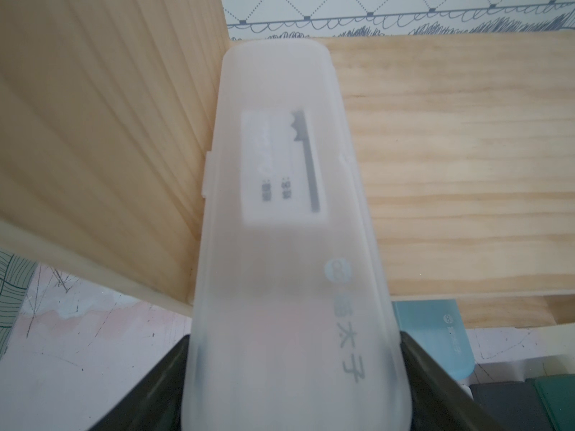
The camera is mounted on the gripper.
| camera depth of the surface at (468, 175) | 13.4 centimetres |
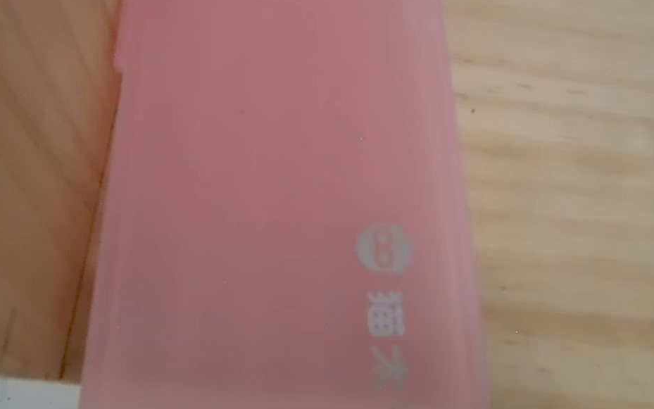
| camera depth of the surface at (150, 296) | 8.5 centimetres |
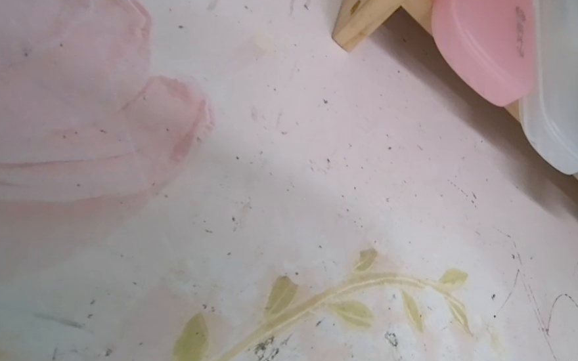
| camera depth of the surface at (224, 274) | 21.0 centimetres |
